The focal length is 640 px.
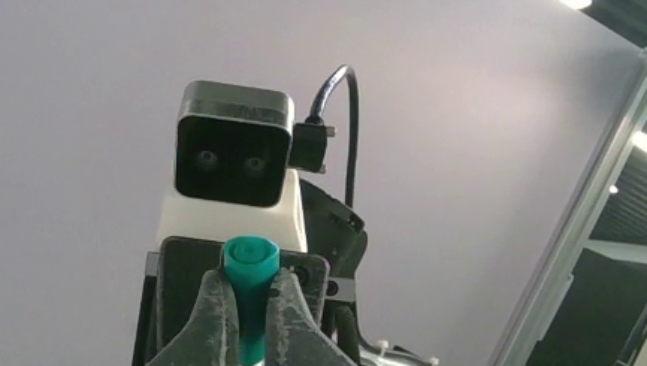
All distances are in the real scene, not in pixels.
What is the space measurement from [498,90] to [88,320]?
0.592 metres

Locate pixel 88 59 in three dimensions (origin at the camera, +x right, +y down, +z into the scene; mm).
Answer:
(-280, -148, 748)

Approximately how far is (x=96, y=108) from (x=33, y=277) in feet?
0.708

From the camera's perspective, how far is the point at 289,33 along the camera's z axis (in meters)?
0.798

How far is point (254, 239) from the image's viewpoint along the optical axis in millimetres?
138

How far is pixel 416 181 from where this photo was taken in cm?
83.5

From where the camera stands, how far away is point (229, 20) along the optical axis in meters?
0.783

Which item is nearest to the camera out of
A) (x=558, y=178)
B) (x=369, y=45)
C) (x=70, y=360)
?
(x=70, y=360)

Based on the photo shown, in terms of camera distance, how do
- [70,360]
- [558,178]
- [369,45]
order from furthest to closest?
[558,178] → [369,45] → [70,360]

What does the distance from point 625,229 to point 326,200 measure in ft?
17.032

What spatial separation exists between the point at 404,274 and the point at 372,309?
0.061m

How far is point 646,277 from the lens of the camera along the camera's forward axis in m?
0.975

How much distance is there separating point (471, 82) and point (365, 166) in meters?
0.176

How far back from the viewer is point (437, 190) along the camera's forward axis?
84.1cm

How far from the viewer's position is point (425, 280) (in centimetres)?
83.8

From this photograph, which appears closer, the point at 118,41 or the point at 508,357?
the point at 118,41

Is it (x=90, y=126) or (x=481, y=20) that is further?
(x=481, y=20)

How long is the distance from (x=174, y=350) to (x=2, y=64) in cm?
74.3

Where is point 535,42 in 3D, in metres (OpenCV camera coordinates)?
(0.272, -0.181, 0.869)

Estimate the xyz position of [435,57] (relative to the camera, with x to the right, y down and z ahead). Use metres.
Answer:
(0.139, -0.159, 0.839)

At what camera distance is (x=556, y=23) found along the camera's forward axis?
0.875m

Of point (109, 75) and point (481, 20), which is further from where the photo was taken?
point (481, 20)

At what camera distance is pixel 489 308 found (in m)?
0.858
